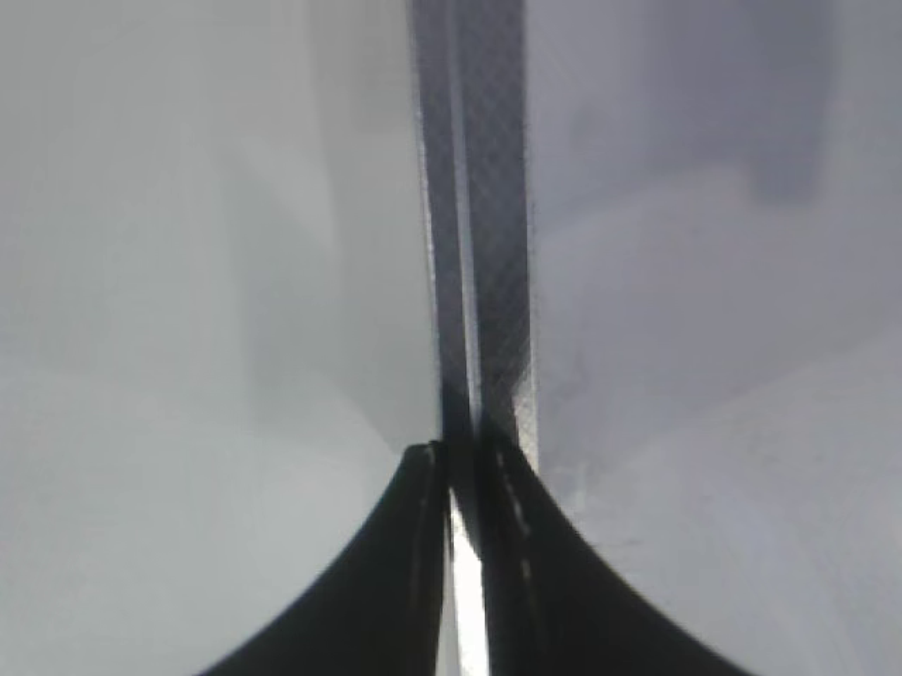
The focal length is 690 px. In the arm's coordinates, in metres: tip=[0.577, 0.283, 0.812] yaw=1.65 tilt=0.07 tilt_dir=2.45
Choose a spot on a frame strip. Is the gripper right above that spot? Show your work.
Frame strip: at (486, 211)
Going straight down, the gripper lands at: (463, 485)
Offset right in the image ≈ 0.003 m
Offset up in the image ≈ 0.052 m
Image right, in the arm's axes = (cos(yaw), sin(yaw)) = (cos(1.65), sin(1.65)) = (-0.079, 0.997)
Image up, in the arm's axes = (-sin(yaw), cos(yaw)) = (-0.997, -0.079)
Move = offset right · image right + offset up · image up = 0.003 · (-0.079, 0.997) + 0.052 · (-0.997, -0.079) = (-0.052, -0.001) m
Goal = tip + move = (0.577, 0.283) + (-0.052, -0.001) = (0.525, 0.282) m
Distance to move = √((-0.052)² + (-0.001)²) = 0.052 m
Lined up (within 0.02 m)? 0.052 ≥ 0.02, so no
